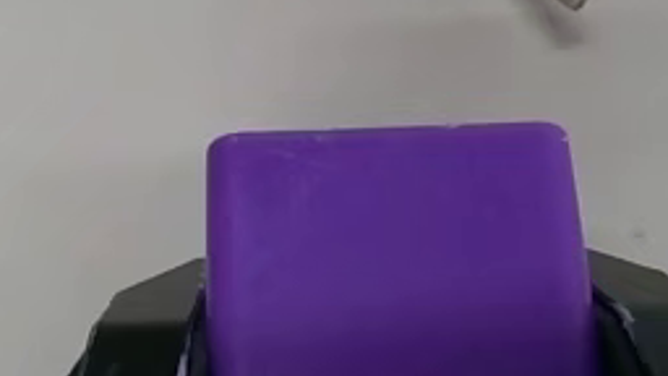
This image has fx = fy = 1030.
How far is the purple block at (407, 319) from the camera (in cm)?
7.6
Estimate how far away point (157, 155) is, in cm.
11.0
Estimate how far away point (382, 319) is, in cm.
7.6
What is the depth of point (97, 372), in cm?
7.1
